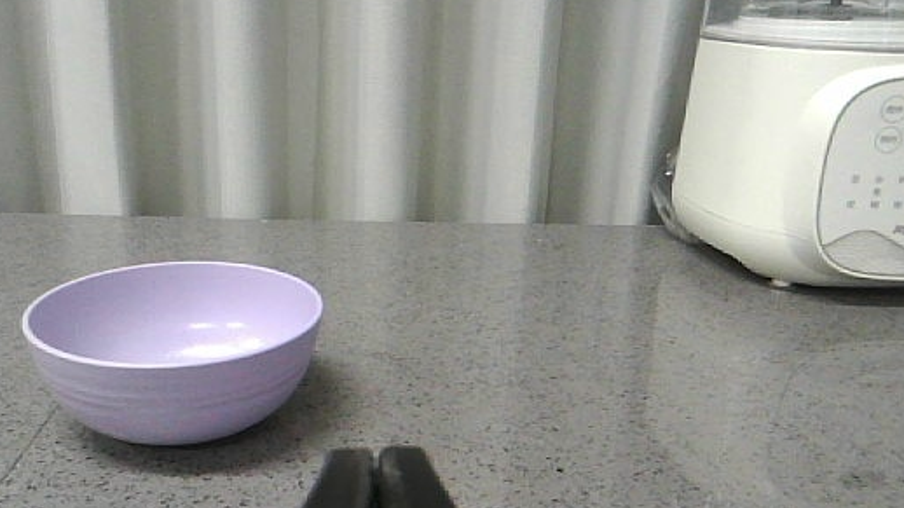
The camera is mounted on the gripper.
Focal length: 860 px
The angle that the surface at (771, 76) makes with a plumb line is 1°.
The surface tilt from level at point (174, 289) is 68°.
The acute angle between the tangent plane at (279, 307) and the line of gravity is 20°.
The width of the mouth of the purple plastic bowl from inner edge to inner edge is 13 centimetres.
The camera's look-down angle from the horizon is 17°.
